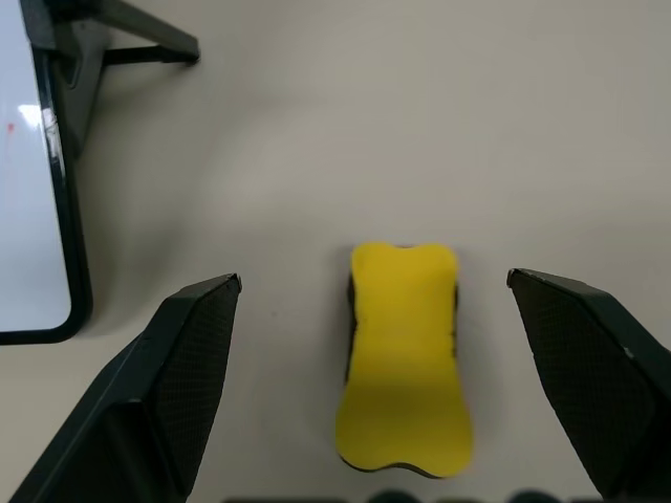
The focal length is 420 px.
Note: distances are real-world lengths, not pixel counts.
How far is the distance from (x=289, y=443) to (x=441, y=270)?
0.244ft

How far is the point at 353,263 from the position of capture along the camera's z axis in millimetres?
142

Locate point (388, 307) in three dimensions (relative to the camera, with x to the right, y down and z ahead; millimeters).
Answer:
(19, 18, 135)

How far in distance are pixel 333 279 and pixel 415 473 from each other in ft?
0.225

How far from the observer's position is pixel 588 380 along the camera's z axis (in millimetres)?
73

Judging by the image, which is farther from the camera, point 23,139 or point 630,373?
point 23,139

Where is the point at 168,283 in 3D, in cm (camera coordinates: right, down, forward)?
(-5.9, 1.2, 14.9)

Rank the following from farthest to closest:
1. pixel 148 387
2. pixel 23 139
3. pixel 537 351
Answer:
1. pixel 23 139
2. pixel 537 351
3. pixel 148 387

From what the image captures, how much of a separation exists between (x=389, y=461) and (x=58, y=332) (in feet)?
0.377

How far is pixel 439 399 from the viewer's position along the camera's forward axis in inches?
4.81

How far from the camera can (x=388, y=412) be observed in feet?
0.400

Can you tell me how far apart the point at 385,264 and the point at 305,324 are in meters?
0.035

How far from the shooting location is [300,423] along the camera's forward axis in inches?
5.24

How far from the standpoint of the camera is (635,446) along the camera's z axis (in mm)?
63

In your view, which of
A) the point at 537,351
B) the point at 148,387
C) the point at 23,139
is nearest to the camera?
the point at 148,387

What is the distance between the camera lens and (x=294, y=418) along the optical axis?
0.134m

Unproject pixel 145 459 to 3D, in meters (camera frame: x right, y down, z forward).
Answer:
(-0.028, 0.032, 0.062)

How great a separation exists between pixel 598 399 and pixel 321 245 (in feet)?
0.348

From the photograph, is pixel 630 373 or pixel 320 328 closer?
pixel 630 373

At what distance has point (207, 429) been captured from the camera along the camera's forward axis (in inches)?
3.08

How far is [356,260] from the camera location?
0.143m

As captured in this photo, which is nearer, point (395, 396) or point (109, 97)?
point (395, 396)
